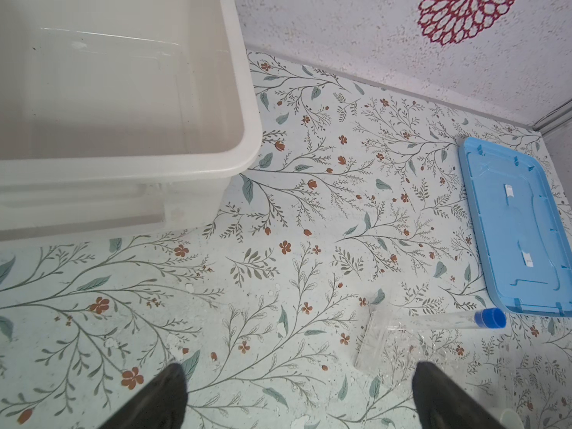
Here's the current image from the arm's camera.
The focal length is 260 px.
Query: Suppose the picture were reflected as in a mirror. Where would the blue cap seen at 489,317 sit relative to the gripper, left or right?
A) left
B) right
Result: A)
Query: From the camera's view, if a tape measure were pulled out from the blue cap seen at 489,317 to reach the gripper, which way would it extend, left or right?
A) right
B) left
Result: B)
